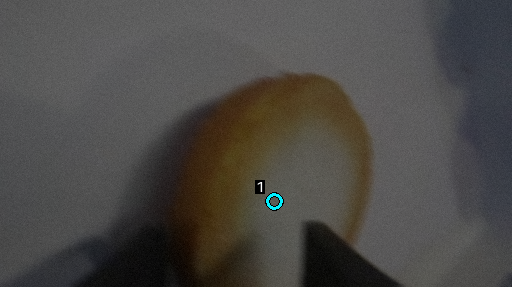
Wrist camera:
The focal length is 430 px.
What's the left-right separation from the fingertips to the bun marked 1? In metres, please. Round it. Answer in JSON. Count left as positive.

{"left_m": -0.01}

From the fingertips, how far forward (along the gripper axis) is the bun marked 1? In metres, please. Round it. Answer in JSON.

{"result_m": 0.01}

